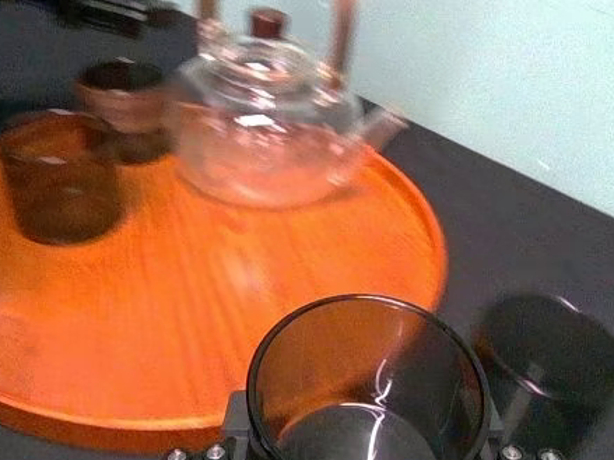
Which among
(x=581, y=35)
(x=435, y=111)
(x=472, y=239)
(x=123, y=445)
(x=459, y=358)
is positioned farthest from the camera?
(x=435, y=111)

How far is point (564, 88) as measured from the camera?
449 mm

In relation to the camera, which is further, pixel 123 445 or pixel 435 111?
pixel 435 111

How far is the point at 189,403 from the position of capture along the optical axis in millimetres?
254

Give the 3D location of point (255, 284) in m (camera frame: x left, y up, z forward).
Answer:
(0.030, -0.032, 0.327)

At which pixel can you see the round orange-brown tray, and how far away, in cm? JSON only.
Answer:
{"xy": [171, 305], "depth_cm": 30.6}

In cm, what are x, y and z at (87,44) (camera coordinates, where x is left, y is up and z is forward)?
(25.1, 21.3, 65.1)

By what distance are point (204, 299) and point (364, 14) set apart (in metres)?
0.392

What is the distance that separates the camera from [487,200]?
17.44 inches

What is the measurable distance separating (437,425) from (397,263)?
6.91 inches

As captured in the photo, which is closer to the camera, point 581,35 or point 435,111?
point 581,35

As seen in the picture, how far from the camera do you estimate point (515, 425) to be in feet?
0.733

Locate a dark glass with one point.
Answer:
[368, 389]

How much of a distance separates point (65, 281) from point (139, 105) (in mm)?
144

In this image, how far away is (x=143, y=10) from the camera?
37.3 cm

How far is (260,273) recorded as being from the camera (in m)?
0.335

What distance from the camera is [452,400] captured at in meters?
0.180

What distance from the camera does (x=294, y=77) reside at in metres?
0.362

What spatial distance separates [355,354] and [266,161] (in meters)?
0.195
